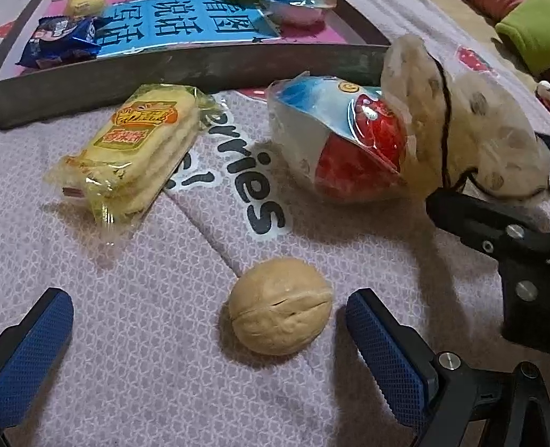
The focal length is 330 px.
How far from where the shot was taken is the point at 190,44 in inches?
8.72

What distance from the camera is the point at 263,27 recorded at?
0.254 m

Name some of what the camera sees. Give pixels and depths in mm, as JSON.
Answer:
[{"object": "yellow cracker pack", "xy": [131, 150], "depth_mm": 124}, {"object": "wrapped ball", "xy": [296, 2], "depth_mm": 227}, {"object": "grey tray", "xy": [165, 77], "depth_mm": 180}, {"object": "blue snack packet", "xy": [61, 38], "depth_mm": 171}, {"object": "walnut", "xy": [279, 305], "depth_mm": 99}]

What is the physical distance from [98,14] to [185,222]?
0.235 m

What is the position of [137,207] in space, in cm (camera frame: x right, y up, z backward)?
(-5.8, 0.6, -13.1)

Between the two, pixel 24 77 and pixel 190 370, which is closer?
pixel 190 370

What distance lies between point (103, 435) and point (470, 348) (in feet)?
0.486

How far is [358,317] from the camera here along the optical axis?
109 mm

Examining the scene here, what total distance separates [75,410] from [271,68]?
21.6 centimetres

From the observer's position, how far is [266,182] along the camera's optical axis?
0.520ft

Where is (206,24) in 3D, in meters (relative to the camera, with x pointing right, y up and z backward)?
(-0.054, 0.172, -0.243)

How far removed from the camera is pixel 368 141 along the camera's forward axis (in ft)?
0.383

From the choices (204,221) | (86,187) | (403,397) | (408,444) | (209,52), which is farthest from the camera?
(209,52)

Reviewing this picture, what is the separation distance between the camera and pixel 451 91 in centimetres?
10.4

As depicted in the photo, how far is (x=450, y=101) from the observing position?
0.105 metres

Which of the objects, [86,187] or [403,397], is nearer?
[403,397]

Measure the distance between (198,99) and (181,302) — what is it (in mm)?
103

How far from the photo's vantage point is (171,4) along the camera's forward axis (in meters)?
0.260
